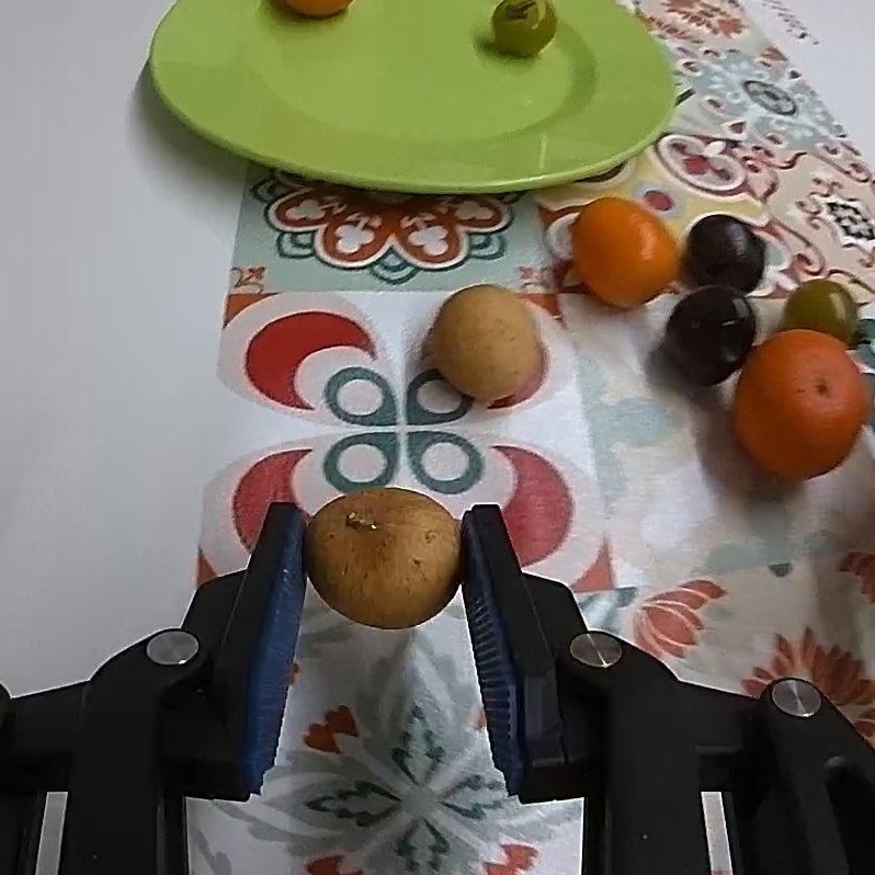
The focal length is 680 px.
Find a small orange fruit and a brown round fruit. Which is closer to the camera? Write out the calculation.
Small orange fruit: at (624, 253), depth ~ 18.3 cm
Brown round fruit: at (381, 549), depth ~ 10.7 cm
Comparison: 10.7 < 18.3
Closer to the camera: brown round fruit
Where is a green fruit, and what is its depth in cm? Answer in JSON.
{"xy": [826, 307], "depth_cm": 17.8}
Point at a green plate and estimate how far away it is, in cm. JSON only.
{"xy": [393, 94], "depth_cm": 25.4}
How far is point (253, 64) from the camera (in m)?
0.26
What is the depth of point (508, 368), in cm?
16.7
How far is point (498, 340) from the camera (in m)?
0.17
